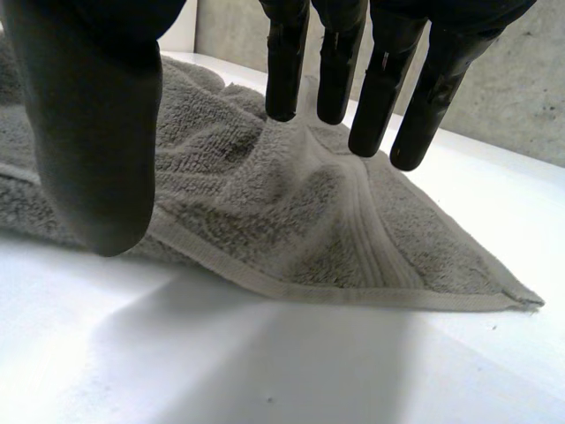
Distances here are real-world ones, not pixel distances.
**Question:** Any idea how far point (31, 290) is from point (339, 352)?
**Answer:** 11.9 cm

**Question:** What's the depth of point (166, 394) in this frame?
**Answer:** 10.6 cm

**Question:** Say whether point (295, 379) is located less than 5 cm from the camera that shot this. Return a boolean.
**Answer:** false

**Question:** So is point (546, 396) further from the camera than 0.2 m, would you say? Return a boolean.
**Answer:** false

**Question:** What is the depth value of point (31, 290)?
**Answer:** 13.0 cm

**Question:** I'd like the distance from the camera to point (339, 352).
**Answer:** 13.0 cm

